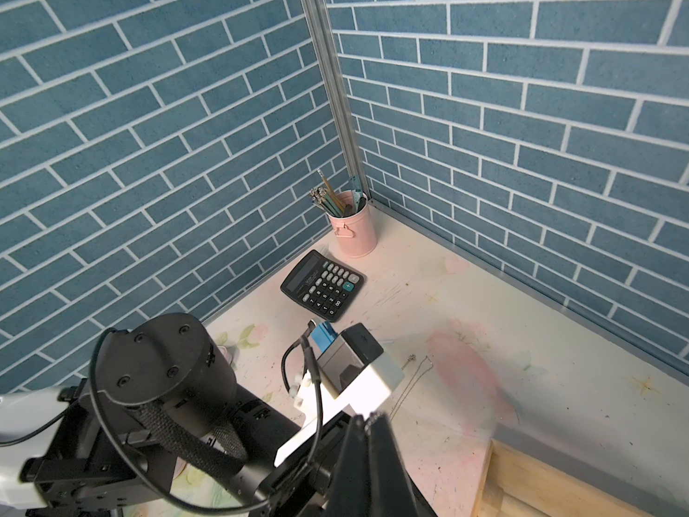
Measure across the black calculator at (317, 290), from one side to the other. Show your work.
Actual span ≈ 11.6 cm
Edges: (307, 308), (335, 262)
Span in pixels = √((335 - 307)² + (308 - 262)²) = 54 px
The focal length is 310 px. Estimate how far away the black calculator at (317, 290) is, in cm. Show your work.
Distance = focal length × actual span / span in pixels = 310 × 11.6 / 54 = 66.6 cm
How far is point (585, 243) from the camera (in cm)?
46.7
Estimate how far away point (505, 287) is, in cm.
60.5
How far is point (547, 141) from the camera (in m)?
0.426
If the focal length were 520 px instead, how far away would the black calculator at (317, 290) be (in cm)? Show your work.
Distance = focal length × actual span / span in pixels = 520 × 11.6 / 54 = 111.7 cm
